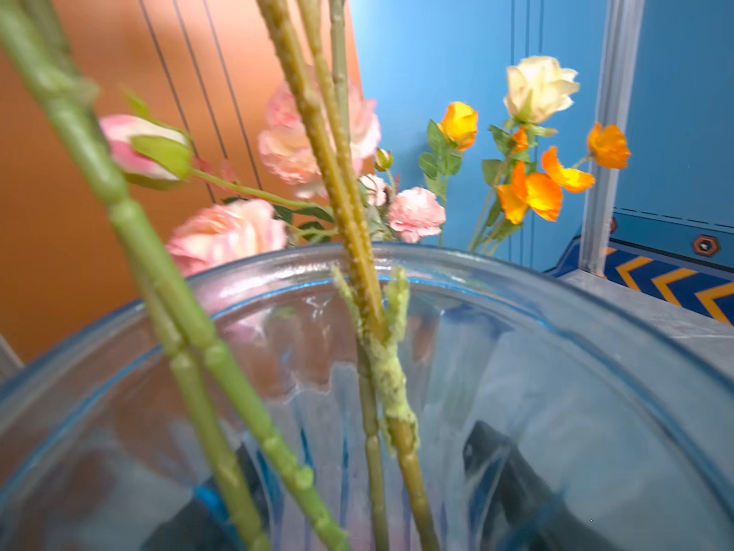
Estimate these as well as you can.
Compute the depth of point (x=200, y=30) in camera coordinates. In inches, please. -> 16.3
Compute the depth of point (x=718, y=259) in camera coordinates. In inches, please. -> 24.2
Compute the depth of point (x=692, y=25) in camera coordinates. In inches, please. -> 21.7
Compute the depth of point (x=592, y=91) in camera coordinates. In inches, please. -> 27.1
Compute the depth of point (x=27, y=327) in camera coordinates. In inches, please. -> 17.9
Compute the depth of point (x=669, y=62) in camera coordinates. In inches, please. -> 23.5
